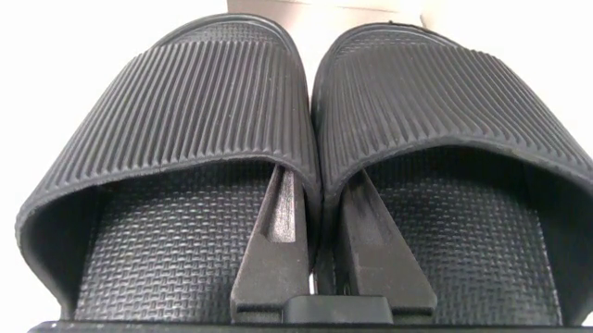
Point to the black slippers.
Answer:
(307,138)

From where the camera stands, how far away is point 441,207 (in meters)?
0.109

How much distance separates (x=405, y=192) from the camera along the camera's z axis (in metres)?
0.112
